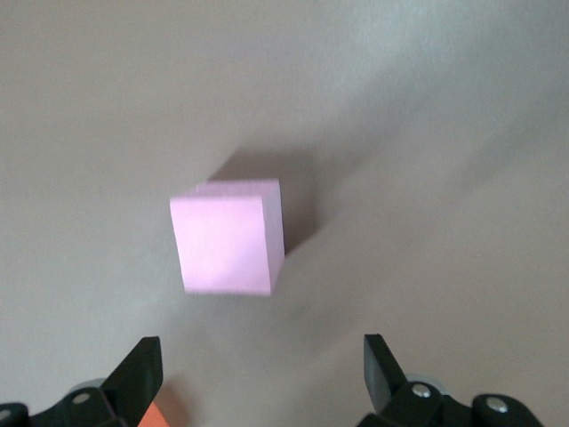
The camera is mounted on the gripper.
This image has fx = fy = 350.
(1) What's the z-distance of the surface at (207, 398) from the camera?
Solution: 33 centimetres
(2) Let me check the distance from the surface at (365, 113) to the surface at (56, 374).
Solution: 40 centimetres
(3) Could you estimate how far the surface at (331, 118) is from the camera?
Solution: 24 centimetres
